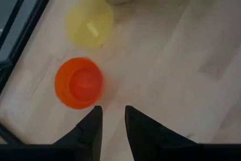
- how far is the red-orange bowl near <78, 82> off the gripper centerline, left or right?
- left by 68mm
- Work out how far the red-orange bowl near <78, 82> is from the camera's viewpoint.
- approx. 388mm
